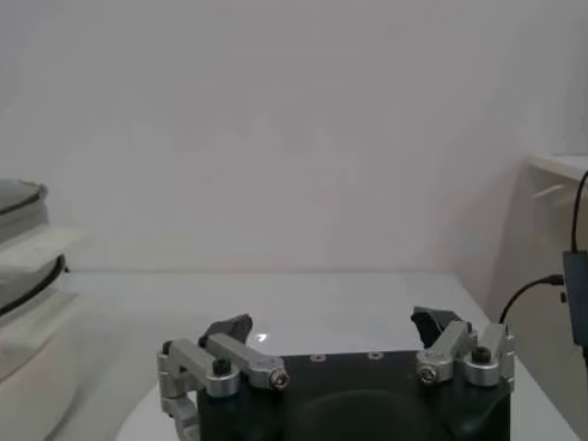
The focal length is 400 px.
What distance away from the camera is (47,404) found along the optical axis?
1.249ft

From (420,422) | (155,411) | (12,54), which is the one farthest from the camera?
(12,54)

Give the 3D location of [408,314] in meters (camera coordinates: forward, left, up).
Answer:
(0.589, -0.175, -0.143)

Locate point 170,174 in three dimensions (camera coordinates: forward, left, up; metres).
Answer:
(0.710, 0.218, 0.081)

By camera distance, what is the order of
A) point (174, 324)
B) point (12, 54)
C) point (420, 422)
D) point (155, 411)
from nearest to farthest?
point (420, 422), point (155, 411), point (174, 324), point (12, 54)

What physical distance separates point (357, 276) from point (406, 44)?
1.319 ft

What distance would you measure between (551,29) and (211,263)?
0.699 metres

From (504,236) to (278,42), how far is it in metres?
0.529

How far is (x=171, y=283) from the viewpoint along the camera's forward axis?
708mm

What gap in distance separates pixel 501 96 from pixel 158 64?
0.565m

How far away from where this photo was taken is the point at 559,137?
656 mm

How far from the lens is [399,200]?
0.705m

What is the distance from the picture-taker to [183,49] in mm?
642

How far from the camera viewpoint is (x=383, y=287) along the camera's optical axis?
683 millimetres

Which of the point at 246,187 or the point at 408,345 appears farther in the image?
the point at 246,187

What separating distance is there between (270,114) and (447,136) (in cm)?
30.4

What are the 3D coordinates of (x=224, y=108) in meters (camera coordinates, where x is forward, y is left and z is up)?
(0.672, 0.116, 0.188)

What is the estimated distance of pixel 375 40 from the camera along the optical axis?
62.3cm

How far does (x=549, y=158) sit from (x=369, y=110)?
0.299 m

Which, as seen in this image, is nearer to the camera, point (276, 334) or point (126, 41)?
point (276, 334)

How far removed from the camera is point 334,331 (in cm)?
54.9

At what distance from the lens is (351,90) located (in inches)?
25.58

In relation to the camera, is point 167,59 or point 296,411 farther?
point 167,59
